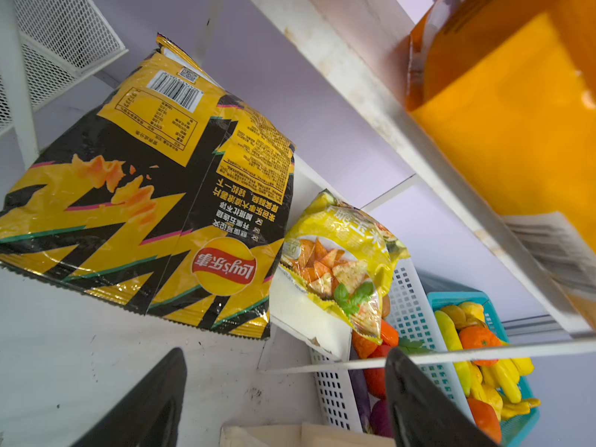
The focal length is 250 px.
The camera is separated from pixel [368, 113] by 83 mm.
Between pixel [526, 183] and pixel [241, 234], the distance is 176 mm.
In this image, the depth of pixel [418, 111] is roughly 71 mm.
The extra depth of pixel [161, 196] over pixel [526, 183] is 114 mm.
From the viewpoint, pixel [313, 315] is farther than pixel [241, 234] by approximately 36 mm.
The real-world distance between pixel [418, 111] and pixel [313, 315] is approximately 206 mm.
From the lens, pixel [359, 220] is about 259 mm away.
